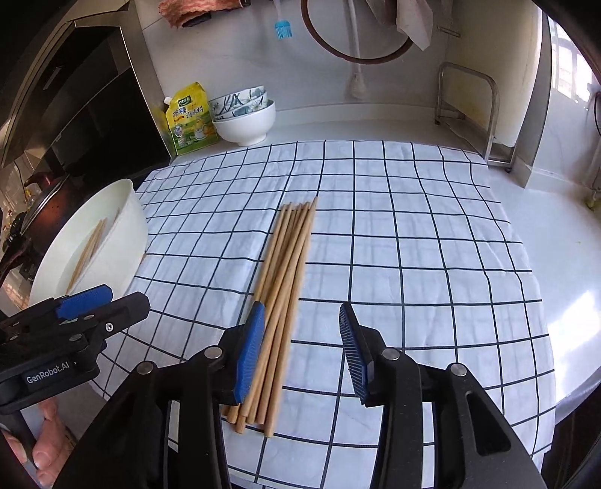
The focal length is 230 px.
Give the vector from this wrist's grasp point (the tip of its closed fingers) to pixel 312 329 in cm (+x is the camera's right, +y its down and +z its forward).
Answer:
(0.7, 2.2, 5.0)

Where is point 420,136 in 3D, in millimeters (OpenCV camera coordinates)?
(237, -239, 371)

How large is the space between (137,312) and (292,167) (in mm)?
292

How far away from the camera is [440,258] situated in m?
0.198

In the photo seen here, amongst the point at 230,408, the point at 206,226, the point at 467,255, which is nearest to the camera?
the point at 230,408

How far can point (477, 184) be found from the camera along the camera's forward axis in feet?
0.847

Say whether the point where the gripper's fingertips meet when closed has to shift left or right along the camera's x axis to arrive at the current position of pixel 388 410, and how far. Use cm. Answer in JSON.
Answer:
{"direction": "right", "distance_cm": 2.4}

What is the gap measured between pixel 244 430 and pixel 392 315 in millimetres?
148

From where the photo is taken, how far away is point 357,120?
1.466ft

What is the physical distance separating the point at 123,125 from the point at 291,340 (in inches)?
24.87

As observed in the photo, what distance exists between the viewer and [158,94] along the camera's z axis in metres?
0.381

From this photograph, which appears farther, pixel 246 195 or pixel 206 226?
pixel 246 195

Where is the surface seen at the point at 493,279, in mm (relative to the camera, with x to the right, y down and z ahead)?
(189, 22, 169)

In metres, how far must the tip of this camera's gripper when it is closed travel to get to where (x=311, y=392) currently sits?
0.065

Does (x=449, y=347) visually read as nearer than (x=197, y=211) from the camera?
Yes

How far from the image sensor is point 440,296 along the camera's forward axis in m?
0.175

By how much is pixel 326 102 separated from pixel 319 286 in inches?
17.37

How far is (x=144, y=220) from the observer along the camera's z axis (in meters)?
0.276

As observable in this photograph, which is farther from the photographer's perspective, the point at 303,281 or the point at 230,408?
the point at 303,281

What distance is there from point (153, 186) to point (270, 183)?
28.1cm

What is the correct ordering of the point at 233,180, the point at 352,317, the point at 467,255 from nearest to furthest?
the point at 352,317 < the point at 467,255 < the point at 233,180

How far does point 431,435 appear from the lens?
106 mm

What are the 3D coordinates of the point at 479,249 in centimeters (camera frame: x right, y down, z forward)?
(18.9, -0.8, 19.2)

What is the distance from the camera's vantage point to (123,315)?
4.03 inches

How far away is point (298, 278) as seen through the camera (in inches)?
8.13

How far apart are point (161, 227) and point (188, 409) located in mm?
328

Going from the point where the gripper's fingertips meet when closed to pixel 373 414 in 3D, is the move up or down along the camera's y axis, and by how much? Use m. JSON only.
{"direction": "down", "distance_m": 0.074}
